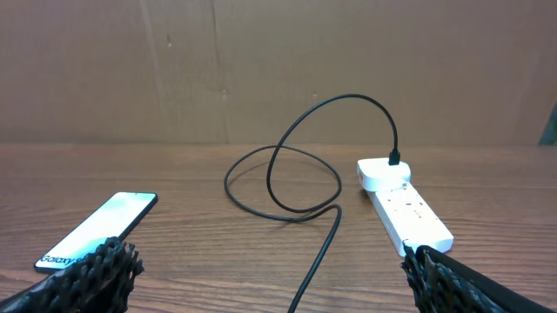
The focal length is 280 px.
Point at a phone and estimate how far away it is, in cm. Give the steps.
Location: (115, 218)
Endpoints: (55, 271), (145, 193)
Span in the image = √((145 − 55)² + (271 − 193)²) = 119 px
Physical span ≈ 15.3 cm
Distance = focal length × physical span ÷ span in the image = 280 × 15.3 ÷ 119 = 36.0 cm
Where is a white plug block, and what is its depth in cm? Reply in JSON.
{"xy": [414, 226], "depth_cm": 33.7}
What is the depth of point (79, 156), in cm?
61.5
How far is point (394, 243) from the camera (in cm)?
34.0
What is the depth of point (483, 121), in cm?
56.4
